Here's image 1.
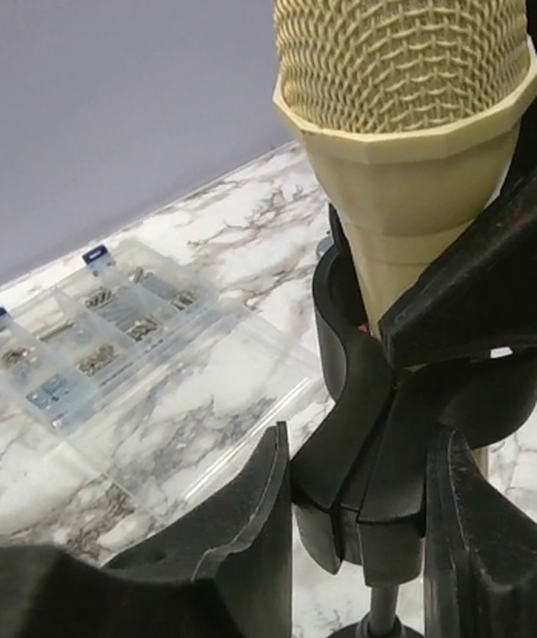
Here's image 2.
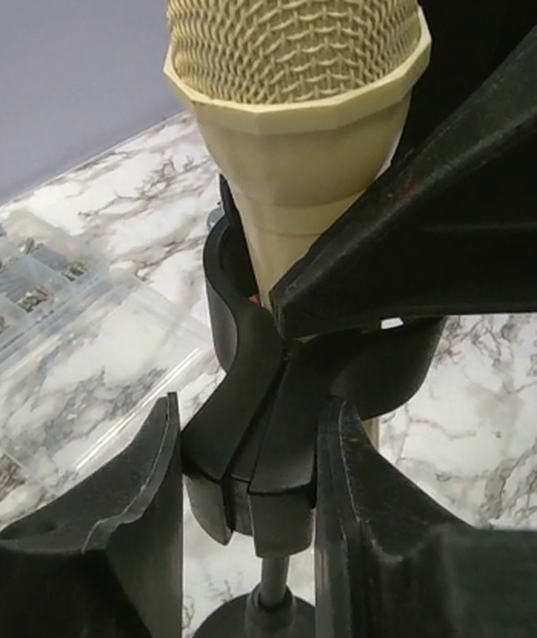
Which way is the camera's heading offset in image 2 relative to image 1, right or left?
Right

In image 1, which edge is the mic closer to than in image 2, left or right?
Right

